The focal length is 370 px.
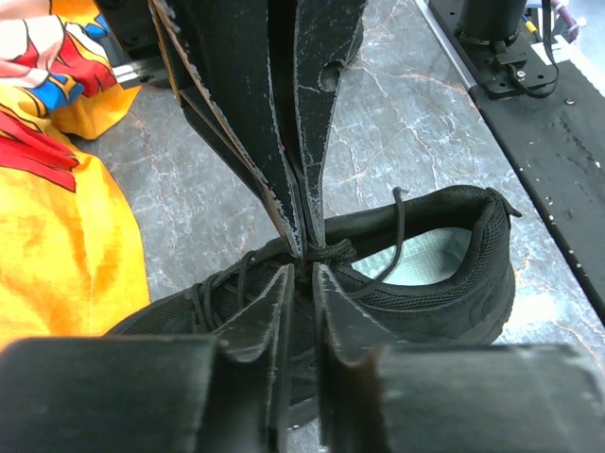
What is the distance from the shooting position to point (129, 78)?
0.134 metres

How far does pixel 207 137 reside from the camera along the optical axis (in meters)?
0.154

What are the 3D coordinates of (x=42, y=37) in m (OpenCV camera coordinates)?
(-0.257, -0.184, 0.355)

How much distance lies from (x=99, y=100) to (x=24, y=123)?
113mm

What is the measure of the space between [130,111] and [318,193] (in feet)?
1.305

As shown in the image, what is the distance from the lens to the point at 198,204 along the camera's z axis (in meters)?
0.357

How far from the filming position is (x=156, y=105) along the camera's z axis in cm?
44.5

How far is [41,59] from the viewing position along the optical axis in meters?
0.347

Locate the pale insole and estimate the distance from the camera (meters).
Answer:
[425, 255], 0.246 meters

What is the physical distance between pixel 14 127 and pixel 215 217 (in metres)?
0.179

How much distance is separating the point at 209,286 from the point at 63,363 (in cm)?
18.6

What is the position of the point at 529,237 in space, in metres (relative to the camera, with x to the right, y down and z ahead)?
(0.180, 0.008, 0.298)

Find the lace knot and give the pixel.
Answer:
[326,253]

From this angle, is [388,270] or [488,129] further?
[488,129]

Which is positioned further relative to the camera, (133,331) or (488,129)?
(488,129)

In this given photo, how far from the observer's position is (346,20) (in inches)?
3.57

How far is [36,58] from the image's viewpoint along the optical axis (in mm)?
343

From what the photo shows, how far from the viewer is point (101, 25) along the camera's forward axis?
0.423 meters
